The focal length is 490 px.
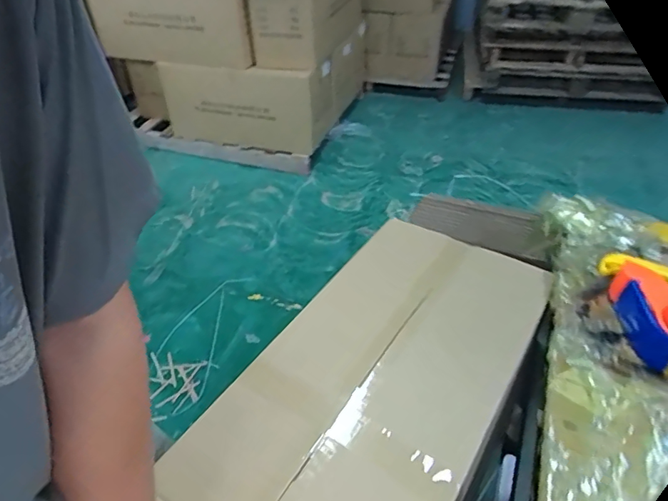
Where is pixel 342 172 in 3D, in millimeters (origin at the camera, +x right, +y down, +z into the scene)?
(40, -378, 2370)

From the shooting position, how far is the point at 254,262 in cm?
193.5

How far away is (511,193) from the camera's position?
229.9 cm

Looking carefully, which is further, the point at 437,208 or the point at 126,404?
the point at 437,208

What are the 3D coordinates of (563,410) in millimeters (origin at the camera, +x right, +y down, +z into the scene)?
(276, 192, 601)

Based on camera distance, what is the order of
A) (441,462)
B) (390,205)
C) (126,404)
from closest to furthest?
(126,404) < (441,462) < (390,205)

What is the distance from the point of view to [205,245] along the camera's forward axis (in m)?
2.08

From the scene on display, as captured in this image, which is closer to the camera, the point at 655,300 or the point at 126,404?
the point at 126,404

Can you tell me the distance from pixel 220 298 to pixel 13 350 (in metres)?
1.59

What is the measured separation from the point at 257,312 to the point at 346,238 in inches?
20.82

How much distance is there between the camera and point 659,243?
31.62 inches

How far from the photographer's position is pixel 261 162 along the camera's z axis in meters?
2.35

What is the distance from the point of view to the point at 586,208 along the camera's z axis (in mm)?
834

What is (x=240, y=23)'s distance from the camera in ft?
6.64

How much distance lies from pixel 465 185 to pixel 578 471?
1.93m

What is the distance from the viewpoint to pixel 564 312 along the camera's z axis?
2.277 feet

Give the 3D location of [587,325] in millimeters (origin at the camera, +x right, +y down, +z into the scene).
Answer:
(354, 104, 697)

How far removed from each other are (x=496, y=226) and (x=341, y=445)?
27.22 inches

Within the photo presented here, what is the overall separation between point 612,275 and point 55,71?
0.75 m

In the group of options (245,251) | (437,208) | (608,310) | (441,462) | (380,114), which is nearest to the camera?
(441,462)

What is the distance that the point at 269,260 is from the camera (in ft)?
6.32

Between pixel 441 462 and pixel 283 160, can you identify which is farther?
pixel 283 160

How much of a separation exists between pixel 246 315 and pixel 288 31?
113.8 cm
